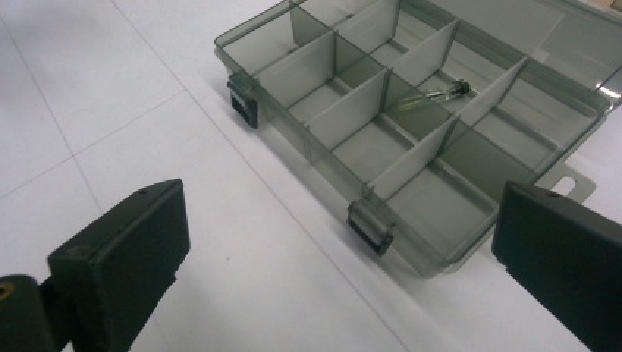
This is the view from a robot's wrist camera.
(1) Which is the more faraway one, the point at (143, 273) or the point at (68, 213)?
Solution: the point at (68, 213)
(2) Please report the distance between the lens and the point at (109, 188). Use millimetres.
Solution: ~209 mm
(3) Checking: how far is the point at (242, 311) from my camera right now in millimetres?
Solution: ~167 mm
